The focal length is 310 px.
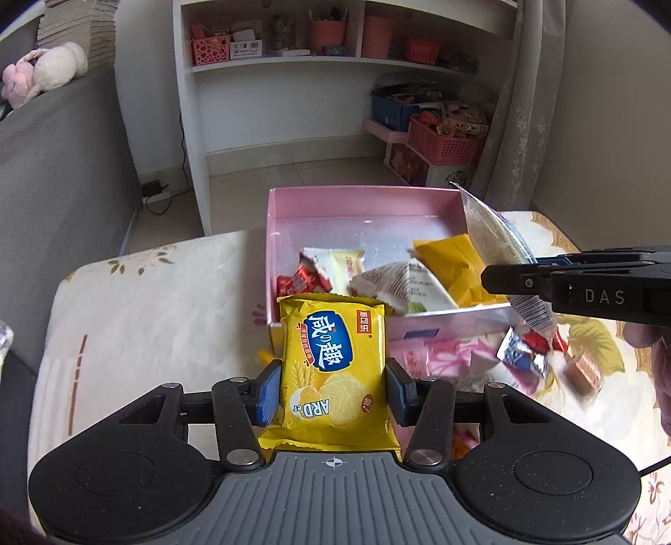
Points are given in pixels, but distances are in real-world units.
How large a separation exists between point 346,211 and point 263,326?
185mm

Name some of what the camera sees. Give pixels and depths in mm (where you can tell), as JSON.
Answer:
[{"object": "clear long snack packet", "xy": [498, 247]}, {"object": "yellow cracker pack", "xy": [335, 364], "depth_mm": 136}, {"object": "plain yellow packet", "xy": [454, 268], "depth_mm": 282}, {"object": "pink box", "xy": [360, 203], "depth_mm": 375}, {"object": "red packet", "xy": [308, 276], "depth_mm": 245}]

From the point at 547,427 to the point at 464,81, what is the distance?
46.85 inches

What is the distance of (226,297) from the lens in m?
0.29

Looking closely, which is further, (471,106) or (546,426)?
(471,106)

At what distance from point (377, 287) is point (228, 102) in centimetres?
95.5

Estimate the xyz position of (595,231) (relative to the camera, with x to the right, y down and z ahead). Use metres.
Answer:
(0.788, -0.180, 0.692)

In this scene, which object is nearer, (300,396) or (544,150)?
(300,396)

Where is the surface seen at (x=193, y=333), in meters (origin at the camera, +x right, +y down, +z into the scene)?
(-0.128, 0.039, 0.261)

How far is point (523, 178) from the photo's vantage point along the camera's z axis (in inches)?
30.72

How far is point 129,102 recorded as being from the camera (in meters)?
0.68

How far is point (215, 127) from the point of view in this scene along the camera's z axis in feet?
3.02

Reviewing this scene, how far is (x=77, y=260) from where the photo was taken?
441mm

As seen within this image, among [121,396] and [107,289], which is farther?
[107,289]

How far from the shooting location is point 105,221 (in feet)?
1.91

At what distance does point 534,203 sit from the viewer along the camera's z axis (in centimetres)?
90.7

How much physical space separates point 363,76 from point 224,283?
1.02 metres

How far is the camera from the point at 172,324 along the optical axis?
0.26m
